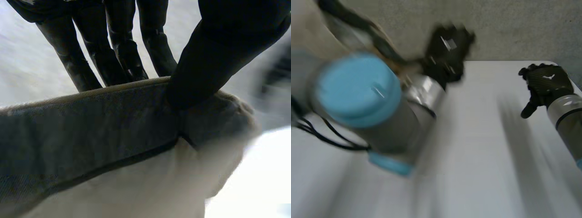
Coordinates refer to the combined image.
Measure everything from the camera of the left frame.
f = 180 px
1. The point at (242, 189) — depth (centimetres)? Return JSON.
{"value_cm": 52.7}
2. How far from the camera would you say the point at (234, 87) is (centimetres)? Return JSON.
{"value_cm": 94.4}
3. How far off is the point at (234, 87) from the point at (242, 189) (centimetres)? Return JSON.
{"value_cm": 58.2}
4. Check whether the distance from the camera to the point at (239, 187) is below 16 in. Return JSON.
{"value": false}
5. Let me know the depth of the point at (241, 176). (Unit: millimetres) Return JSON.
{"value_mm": 587}
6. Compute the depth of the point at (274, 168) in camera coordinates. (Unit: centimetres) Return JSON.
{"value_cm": 51.4}
